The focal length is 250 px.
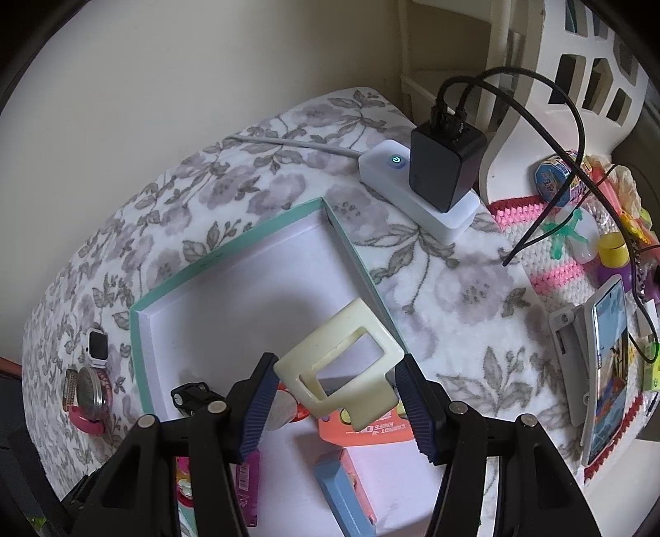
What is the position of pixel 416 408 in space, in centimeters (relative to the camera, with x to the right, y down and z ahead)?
(3.0, 4.3, 8.3)

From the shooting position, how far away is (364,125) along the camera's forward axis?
27.8cm

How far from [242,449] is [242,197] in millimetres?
265

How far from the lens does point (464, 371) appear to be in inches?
6.65

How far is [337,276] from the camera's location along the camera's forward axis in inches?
8.26

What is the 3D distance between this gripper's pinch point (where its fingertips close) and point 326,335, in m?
0.030

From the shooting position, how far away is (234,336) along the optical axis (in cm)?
20.6

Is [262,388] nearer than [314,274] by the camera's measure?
Yes

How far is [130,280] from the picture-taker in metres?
0.258

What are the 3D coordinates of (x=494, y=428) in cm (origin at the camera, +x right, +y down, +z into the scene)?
(5.4, 4.6, 6.4)

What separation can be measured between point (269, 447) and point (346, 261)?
167 millimetres

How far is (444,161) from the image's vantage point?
0.451ft

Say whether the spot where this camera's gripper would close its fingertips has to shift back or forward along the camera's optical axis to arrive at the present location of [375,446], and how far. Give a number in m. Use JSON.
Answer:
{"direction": "forward", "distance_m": 0.030}

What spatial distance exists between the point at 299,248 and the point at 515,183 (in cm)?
24.6

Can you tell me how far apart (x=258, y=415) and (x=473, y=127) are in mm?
203

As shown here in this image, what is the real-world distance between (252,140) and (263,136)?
17 mm

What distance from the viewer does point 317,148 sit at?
27.0 centimetres

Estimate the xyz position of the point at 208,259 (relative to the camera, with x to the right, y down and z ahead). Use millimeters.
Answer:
(-115, -29, 211)

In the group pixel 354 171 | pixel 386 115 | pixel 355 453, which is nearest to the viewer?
pixel 355 453

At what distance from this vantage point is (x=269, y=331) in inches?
7.98

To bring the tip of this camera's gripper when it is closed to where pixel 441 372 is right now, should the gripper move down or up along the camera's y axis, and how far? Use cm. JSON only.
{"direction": "down", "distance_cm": 2.5}

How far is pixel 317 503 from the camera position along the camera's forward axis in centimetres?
14.8

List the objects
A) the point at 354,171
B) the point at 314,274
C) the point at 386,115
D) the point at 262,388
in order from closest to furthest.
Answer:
1. the point at 262,388
2. the point at 314,274
3. the point at 354,171
4. the point at 386,115

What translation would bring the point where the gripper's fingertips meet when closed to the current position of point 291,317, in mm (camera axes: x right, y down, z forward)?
(-36, -15, 75)

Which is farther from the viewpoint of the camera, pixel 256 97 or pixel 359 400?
pixel 256 97

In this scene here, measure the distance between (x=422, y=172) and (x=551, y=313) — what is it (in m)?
0.172

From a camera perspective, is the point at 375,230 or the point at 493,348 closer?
the point at 493,348
